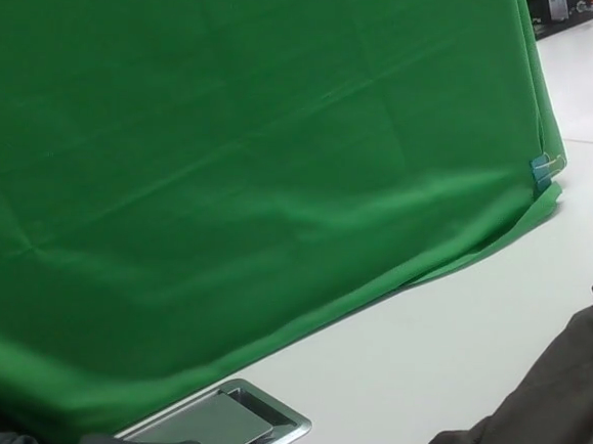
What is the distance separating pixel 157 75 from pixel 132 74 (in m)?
0.020

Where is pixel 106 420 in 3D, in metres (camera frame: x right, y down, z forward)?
(-0.144, 0.151, 0.712)

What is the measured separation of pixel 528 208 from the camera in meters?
0.912

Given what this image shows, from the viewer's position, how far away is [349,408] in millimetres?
672

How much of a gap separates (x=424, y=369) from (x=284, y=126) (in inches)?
9.07

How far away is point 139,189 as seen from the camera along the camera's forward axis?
0.713 metres

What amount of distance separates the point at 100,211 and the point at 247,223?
4.85 inches

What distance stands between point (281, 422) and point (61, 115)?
273 mm

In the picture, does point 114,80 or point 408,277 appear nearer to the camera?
point 114,80

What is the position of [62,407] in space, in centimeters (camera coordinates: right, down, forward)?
(-17.3, 13.8, 69.6)

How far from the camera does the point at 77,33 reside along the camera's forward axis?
0.671m

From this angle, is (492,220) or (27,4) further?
(492,220)

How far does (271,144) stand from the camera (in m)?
0.765

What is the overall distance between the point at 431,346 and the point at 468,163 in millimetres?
220

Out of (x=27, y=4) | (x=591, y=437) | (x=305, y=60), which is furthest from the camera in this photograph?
(x=305, y=60)

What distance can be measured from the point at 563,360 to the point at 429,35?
1.137ft

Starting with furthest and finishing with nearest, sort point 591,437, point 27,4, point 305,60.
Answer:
point 305,60 > point 27,4 > point 591,437

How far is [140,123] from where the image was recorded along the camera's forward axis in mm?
706

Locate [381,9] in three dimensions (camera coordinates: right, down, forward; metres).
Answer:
(0.074, -0.184, 0.796)

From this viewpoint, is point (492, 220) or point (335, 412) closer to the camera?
point (335, 412)

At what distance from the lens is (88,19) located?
2.209ft

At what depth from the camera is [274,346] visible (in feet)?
2.581

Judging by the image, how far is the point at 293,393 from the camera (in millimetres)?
712
